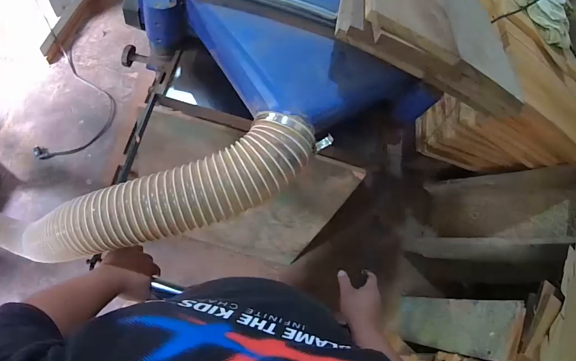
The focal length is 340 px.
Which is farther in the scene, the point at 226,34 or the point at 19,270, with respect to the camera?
the point at 19,270

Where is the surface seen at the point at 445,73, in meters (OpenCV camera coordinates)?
(0.270, -0.168, 0.504)

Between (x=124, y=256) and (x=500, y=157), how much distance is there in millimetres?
1359

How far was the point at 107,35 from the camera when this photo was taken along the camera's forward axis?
1561 mm

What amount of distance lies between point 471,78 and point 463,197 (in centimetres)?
108.1

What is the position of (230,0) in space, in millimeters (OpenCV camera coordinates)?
(-95, -333, 564)

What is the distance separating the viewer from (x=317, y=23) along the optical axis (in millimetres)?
589

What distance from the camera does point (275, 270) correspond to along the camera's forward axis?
1673 millimetres

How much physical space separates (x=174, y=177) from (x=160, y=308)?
0.265 meters

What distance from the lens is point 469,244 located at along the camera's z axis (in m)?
1.379

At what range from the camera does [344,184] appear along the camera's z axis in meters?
1.107

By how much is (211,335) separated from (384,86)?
1.914ft

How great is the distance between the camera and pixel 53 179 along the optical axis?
4.253 ft

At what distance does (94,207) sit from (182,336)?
1.137ft

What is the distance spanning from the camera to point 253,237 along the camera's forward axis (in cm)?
135.0

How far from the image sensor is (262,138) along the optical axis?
0.524 m

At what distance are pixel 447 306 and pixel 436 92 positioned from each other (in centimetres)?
95.8

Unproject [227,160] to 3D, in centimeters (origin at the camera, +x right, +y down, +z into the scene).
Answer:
(-9.3, -3.1, 51.8)

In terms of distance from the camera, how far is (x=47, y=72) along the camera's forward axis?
1387 mm
